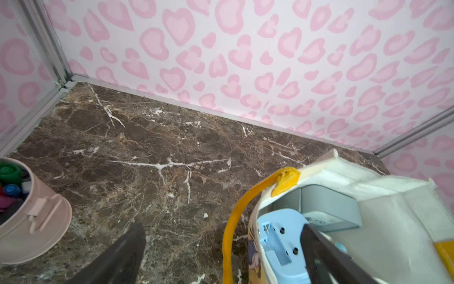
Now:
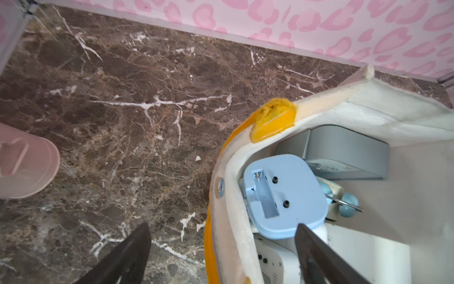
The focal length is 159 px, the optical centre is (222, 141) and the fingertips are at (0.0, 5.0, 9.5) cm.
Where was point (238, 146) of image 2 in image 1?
[262, 200]
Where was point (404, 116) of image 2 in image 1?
[360, 179]
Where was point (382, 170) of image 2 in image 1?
[357, 219]
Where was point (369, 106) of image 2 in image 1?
[338, 172]
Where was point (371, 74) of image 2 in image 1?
[337, 154]
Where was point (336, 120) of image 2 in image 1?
[319, 181]
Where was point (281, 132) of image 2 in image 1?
[288, 189]
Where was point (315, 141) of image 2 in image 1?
[306, 198]
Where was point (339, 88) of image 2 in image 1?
[321, 161]
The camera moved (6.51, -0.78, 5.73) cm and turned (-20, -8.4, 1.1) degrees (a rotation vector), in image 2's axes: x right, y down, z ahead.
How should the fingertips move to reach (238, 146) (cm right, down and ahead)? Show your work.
In image 1: (262, 200)
Lens distortion: small
Corrected for the turn = (262, 200) rotated by (20, 8.4, -1.1) degrees = (285, 142)
Disparity in x = 285 - 238 = 47 px
Pixels from centre = 285 - 222 = 63 px
Depth = (focal length · move right - pixels from centre · move ahead) / disparity = (159 · 6.51 - 63 · 5.73) / 47 = (1035.09 - 360.99) / 47 = 674.1 / 47 = 14.3 cm
Right of the camera = (x - centre x) · depth / focal length = (238 - 222) · 14.3 / 159 = 1.4 cm
Down from the camera = (y - centre y) · depth / focal length = (146 - 141) · 14.3 / 159 = 0.4 cm
From the fingertips = (right, down, depth) - fingertips = (1.4, 0.4, 14.3) - (0.0, 5.0, 9.5) = (1.4, -4.6, 4.8) cm
Would the fingertips close on that exact spot? no
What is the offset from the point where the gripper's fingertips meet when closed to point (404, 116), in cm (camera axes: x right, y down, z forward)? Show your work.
In image 1: (360, 179)
Lens distortion: small
Corrected for the turn = (360, 179) rotated by (20, 8.4, -1.1) degrees = (404, 121)
Disparity in y = 121 - 116 = 5 px, too small to triangulate
Depth ≈ 14.6 cm
Right of the camera ≈ 16.9 cm
Down from the camera ≈ -2.2 cm
From the fingertips = (right, down, depth) - fingertips = (16.9, -2.2, 14.6) - (0.0, 5.0, 9.5) = (16.9, -7.2, 5.1) cm
Would the fingertips close on that exact spot? no
